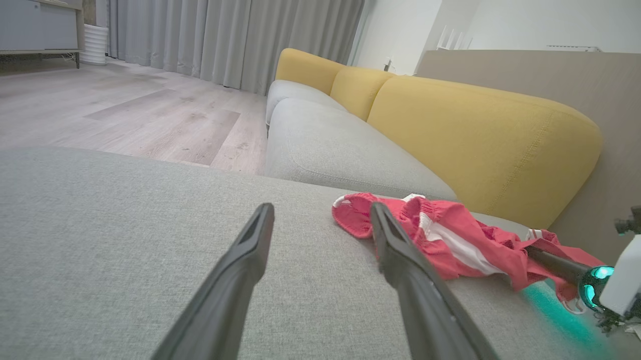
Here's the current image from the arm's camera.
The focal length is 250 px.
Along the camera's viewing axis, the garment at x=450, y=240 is 27.6cm out.
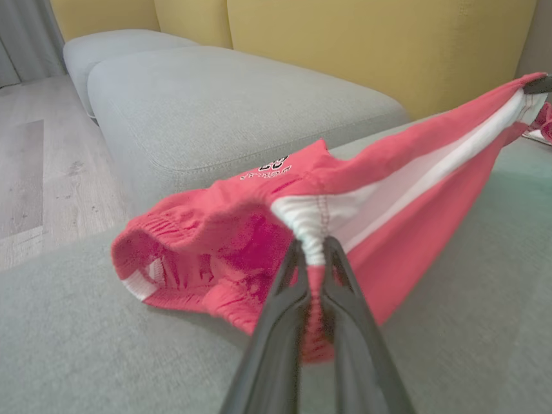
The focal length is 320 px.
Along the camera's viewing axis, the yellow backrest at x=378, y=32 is 74.1cm out.
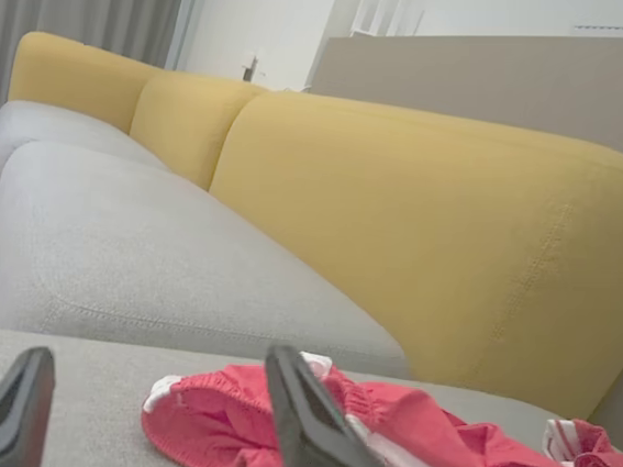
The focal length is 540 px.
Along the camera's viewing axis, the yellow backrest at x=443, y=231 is 90.8cm out.
